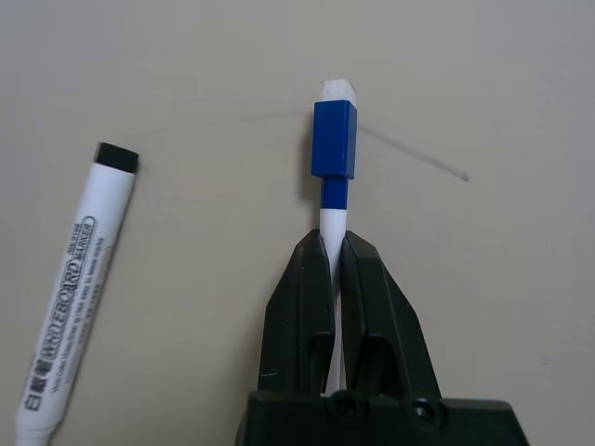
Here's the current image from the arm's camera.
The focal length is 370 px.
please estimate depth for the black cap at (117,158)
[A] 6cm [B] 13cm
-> [B] 13cm
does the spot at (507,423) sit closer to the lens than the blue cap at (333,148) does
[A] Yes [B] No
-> [A] Yes
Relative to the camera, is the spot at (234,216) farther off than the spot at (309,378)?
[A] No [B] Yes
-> [B] Yes
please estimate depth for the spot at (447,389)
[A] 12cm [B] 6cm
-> [A] 12cm
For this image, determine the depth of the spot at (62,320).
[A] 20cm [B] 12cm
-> [B] 12cm
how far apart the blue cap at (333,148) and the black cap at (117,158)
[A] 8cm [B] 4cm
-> [A] 8cm
